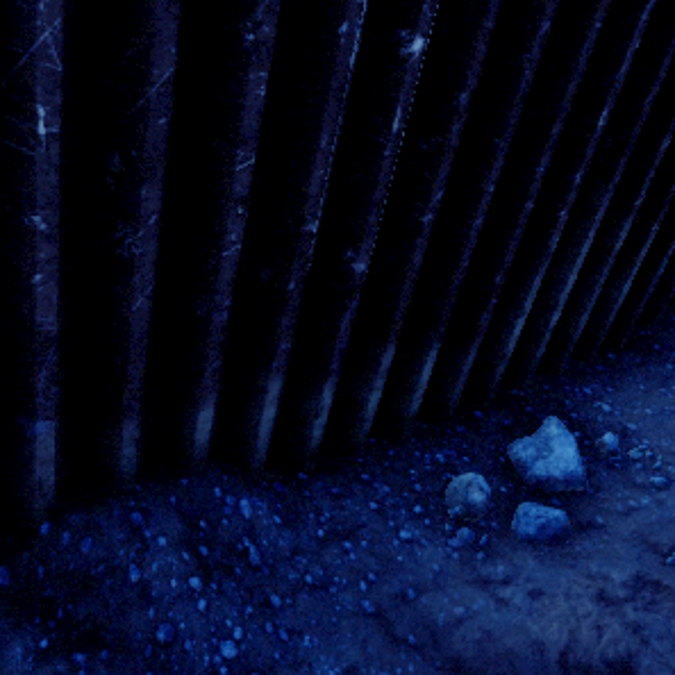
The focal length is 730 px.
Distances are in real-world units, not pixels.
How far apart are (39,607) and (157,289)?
6.23ft

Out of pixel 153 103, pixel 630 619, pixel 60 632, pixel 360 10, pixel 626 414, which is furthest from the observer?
pixel 626 414

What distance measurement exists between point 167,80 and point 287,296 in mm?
1537

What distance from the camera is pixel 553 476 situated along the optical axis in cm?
598

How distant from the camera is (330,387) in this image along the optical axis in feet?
16.6

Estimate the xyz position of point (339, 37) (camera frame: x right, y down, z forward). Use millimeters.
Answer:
(-9, -1467, 3604)

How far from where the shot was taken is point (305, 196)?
4.01 metres

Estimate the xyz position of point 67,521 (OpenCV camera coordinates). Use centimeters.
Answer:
(-155, 105, 398)

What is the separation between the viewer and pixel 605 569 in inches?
211

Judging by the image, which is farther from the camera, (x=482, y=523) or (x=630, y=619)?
(x=482, y=523)

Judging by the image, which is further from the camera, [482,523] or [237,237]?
[482,523]

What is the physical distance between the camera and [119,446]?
13.5 feet

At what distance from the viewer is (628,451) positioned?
6.53 meters

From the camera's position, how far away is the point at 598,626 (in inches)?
195

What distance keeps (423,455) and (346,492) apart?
2.82 ft

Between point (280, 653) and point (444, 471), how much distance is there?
2117mm

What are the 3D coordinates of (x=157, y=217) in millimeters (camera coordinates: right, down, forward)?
(-885, -582, 3463)

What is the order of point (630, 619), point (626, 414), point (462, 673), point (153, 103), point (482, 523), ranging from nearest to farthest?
point (153, 103)
point (462, 673)
point (630, 619)
point (482, 523)
point (626, 414)

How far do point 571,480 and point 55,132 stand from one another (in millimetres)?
4758

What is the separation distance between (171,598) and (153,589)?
0.39ft

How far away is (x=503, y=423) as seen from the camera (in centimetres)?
650

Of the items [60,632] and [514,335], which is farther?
[514,335]

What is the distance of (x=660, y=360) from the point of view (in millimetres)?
7656
